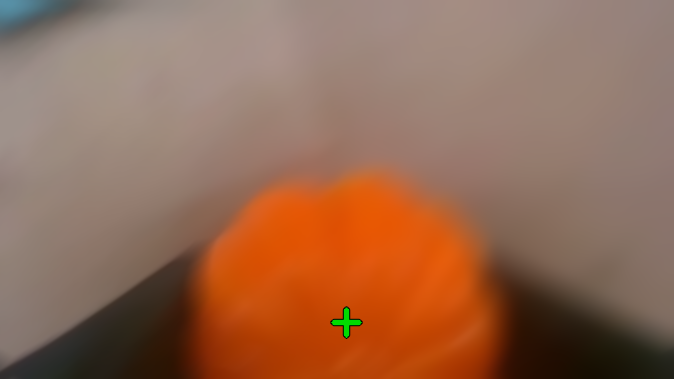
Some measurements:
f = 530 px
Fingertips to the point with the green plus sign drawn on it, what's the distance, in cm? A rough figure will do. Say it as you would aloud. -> Three centimetres.
